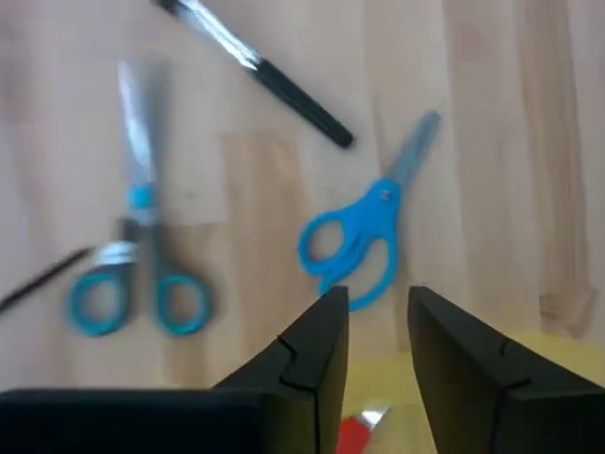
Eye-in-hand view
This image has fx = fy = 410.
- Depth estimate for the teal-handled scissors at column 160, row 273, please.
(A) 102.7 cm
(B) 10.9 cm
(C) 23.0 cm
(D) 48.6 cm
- (C) 23.0 cm
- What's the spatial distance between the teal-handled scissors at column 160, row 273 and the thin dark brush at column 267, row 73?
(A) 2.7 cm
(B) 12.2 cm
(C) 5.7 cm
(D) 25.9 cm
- (B) 12.2 cm
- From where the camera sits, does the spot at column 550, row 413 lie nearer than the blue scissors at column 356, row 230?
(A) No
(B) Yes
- (B) Yes
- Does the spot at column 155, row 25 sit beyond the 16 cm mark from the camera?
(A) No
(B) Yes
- (B) Yes
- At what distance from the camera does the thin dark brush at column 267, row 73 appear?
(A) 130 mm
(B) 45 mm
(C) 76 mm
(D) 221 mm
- (D) 221 mm
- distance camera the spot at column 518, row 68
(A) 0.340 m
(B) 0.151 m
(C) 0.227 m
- (C) 0.227 m
